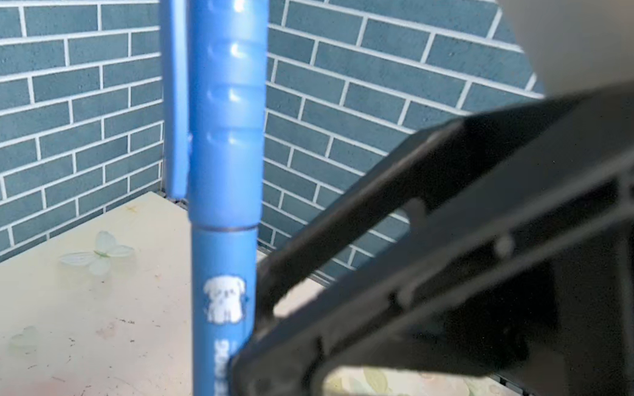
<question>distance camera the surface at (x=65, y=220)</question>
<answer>Roughly 24.6in</answer>
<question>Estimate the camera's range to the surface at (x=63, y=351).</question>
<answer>Roughly 17.5in</answer>
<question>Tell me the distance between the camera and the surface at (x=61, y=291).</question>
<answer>Roughly 20.4in</answer>
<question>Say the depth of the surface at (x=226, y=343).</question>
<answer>Roughly 2.8in</answer>
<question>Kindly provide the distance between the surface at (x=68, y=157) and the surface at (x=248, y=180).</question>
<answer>Roughly 26.1in</answer>
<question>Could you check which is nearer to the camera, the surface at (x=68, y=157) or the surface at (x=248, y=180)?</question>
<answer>The surface at (x=248, y=180)</answer>
